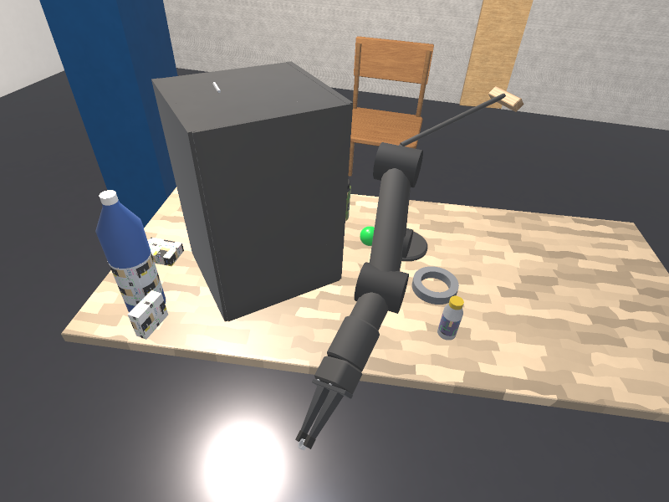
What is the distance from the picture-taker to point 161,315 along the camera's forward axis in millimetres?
981

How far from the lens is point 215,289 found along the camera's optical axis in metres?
0.974

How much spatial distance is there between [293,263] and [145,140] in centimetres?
126.2

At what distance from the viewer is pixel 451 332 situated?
962 millimetres

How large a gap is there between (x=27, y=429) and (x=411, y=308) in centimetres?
139.0

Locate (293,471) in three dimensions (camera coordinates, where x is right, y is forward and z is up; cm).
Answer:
(-13.2, 138.7, -71.8)

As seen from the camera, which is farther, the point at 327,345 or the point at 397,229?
the point at 327,345

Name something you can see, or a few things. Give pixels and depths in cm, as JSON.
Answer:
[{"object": "bottle", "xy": [451, 319], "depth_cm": 93.5}, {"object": "ball", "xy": [367, 235], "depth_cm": 119.3}]

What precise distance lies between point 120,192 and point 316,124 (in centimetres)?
163.1

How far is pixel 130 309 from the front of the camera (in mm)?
986

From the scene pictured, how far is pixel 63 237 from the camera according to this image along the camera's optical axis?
2249 mm

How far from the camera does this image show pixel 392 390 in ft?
5.340

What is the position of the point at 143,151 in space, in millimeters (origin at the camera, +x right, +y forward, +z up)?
(-858, 1913, 449)

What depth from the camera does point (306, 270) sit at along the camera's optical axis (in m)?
1.029

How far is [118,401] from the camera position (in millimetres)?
1552

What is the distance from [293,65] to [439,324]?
0.683 meters

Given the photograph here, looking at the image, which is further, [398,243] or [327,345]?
[327,345]

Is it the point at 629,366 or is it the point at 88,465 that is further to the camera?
the point at 88,465
